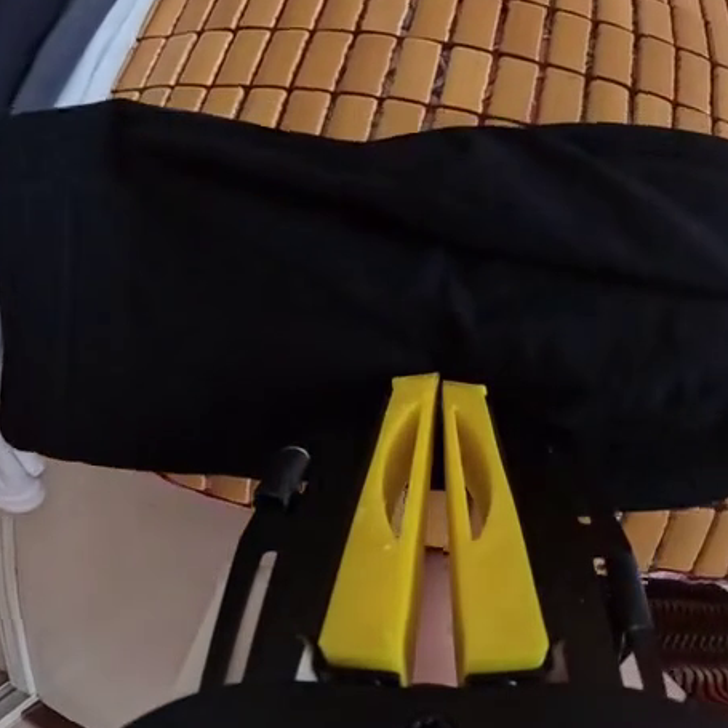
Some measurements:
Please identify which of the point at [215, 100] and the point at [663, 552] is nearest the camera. the point at [663, 552]
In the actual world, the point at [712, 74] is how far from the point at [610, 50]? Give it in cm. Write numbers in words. seven centimetres
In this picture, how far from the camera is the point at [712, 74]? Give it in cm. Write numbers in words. nineteen centimetres
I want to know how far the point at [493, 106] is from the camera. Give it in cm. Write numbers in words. twenty-one centimetres
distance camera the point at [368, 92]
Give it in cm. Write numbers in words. twenty-two centimetres
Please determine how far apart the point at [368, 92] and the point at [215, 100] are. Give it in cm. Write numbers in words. nine centimetres
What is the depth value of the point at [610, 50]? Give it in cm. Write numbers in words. twenty centimetres
